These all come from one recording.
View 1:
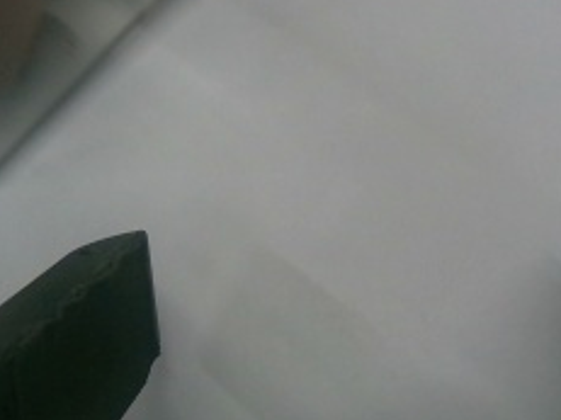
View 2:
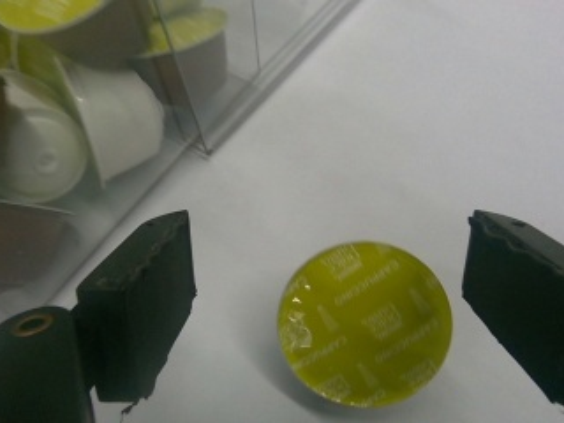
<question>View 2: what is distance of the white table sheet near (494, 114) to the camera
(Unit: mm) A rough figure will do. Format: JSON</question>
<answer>{"result_mm": 197}</answer>
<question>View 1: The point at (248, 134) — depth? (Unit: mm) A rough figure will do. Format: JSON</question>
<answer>{"result_mm": 127}</answer>
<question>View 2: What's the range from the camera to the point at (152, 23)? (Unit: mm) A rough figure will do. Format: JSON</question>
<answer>{"result_mm": 140}</answer>
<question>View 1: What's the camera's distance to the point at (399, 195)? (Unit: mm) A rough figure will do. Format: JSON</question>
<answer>{"result_mm": 116}</answer>
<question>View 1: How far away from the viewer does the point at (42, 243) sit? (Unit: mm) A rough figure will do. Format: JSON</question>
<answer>{"result_mm": 125}</answer>
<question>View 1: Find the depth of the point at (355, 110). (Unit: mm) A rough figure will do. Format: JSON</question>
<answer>{"result_mm": 125}</answer>
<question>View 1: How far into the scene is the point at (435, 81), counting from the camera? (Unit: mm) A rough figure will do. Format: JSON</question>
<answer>{"result_mm": 124}</answer>
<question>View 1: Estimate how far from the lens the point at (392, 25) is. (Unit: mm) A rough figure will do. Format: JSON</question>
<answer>{"result_mm": 132}</answer>
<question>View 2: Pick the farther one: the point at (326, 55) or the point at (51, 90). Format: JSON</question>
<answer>{"result": "point at (326, 55)"}</answer>
